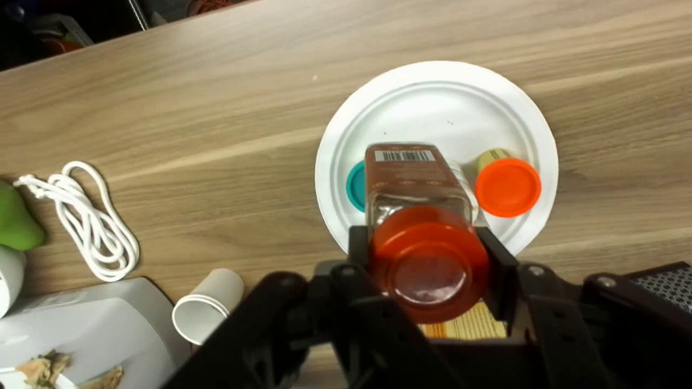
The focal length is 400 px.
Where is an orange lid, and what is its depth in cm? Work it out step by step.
Location: (508, 182)
Edges: (508, 158), (508, 217)
Size in pixels = 217 - 158 = 59 px
True size ≈ 5.1 cm
Depth = focal length × true size / size in pixels = 400 × 5.1 / 59 = 34.6 cm
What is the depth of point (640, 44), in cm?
32.0
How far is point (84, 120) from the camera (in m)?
0.406
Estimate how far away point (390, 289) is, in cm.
14.2
